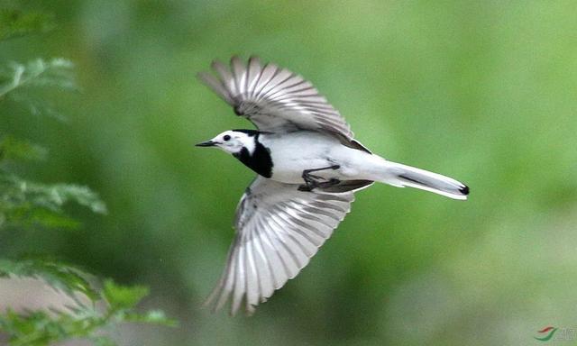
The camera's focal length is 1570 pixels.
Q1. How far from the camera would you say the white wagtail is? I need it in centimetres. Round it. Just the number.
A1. 101

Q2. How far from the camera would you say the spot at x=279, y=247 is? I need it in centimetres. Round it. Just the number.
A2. 113

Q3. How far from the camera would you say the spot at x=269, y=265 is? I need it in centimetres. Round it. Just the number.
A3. 111

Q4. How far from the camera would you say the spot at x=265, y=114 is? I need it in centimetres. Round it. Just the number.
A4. 102

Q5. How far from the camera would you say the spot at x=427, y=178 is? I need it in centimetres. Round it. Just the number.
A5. 100

